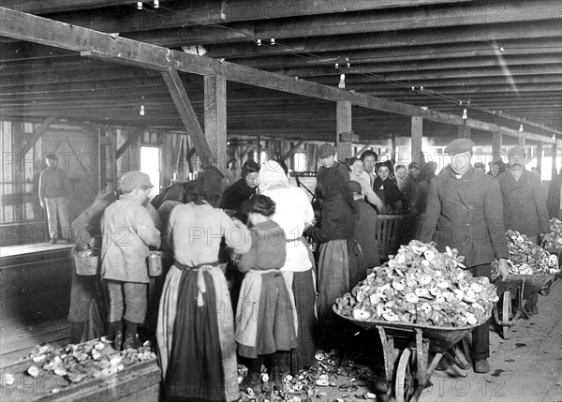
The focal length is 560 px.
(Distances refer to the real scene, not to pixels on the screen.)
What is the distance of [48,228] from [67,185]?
3.82 m

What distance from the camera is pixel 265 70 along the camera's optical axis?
8.81 m

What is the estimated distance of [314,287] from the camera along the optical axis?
19.0 ft

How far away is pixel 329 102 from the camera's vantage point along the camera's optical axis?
13.3 m

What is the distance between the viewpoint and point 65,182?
13969 mm

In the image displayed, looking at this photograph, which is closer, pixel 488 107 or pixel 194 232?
pixel 194 232

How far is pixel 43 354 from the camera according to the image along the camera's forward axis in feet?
16.6

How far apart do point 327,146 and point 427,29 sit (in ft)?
6.03

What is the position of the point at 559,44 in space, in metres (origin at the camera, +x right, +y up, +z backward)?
(3.41, 1.92, -6.84)

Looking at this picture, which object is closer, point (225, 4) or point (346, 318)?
point (346, 318)

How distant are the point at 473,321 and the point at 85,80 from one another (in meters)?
7.90

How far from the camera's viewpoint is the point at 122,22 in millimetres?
5902

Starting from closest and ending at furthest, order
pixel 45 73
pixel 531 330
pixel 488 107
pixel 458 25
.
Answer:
pixel 458 25, pixel 531 330, pixel 45 73, pixel 488 107

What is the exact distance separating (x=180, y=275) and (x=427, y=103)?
9937 mm

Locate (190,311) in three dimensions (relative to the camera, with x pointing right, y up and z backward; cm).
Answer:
(-74, -90, -454)

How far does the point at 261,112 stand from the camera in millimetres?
15297

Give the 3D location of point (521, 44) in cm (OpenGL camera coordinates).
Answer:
(301, 196, -700)

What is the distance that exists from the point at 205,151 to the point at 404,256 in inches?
125

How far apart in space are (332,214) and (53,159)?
9963 millimetres

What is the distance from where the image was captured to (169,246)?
4.78 m

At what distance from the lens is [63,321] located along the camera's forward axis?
7.88 meters

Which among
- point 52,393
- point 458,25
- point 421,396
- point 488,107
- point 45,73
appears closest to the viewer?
point 52,393

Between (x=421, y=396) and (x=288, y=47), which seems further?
(x=288, y=47)
